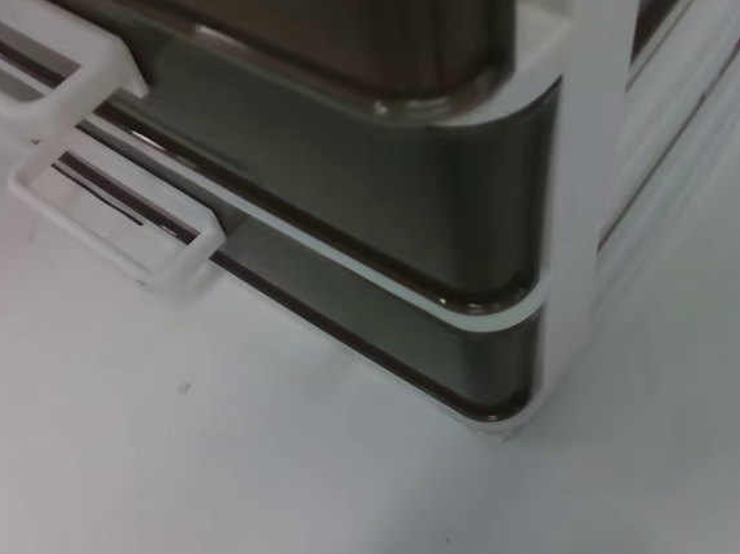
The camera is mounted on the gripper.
- In this picture, how far from the camera is pixel (701,313), in cm? A rough figure will do. Number only.
= 33
- Depth ordering question: pixel (561,110) in front of pixel (169,338) relative to the camera? Write 1 for yes and 0 for no.
= 1
- For this photo, is pixel (356,400) or pixel (396,154) closer to the camera?
= pixel (396,154)
- Camera-to-white handles at (116,217) range, in cm? A rough figure will do. Number only.
= 38
- What's the distance from my viewpoint to pixel (582,346), in cm? A rough figure will do. Number only.
= 32
- How far away from the viewer does pixel (182,347) sit, in cm? A rough figure will do. Number only.
= 34
- Find the distance between the white handles at (116,217) and pixel (356,400). Report lengths in cm. A rough figure will do. Number only.
= 15
